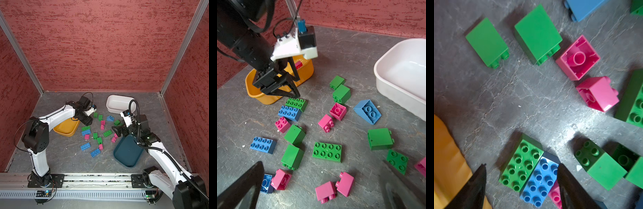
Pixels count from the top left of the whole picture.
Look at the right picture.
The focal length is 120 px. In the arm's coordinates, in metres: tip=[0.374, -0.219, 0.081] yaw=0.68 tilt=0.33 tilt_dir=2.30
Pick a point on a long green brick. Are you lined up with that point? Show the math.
Long green brick: at (520, 169)
Where the gripper would land: (521, 141)
Offset right in the picture ≈ -0.002 m
Offset up in the picture ≈ -0.037 m
Picture right, in the arm's axes = (cos(yaw), sin(yaw)) = (cos(0.68), sin(0.68)) = (0.778, 0.629)
Picture up, in the arm's axes = (-sin(yaw), cos(yaw)) = (-0.629, 0.778)
Move = offset right · picture right + offset up · picture up = -0.002 · (0.778, 0.629) + (-0.037) · (-0.629, 0.778) = (0.022, -0.030) m
Goal = tip + move = (0.374, -0.219) + (0.022, -0.030) = (0.396, -0.249) m
Length of the move = √(0.022² + (-0.030)²) = 0.037 m
Lined up (within 0.02 m)? 0.037 ≥ 0.02, so no
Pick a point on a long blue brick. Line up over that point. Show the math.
Long blue brick: at (539, 180)
Where the gripper would land: (521, 141)
Offset right in the picture ≈ 0.024 m
Offset up in the picture ≈ -0.049 m
Picture right, in the arm's axes = (cos(yaw), sin(yaw)) = (cos(0.68), sin(0.68)) = (0.778, 0.629)
Picture up, in the arm's axes = (-sin(yaw), cos(yaw)) = (-0.629, 0.778)
Move = offset right · picture right + offset up · picture up = 0.024 · (0.778, 0.629) + (-0.049) · (-0.629, 0.778) = (0.049, -0.023) m
Goal = tip + move = (0.374, -0.219) + (0.049, -0.023) = (0.423, -0.242) m
Length of the move = √(0.049² + (-0.023)²) = 0.054 m
Lined up before the move (within 0.02 m)? 0.054 ≥ 0.02, so no
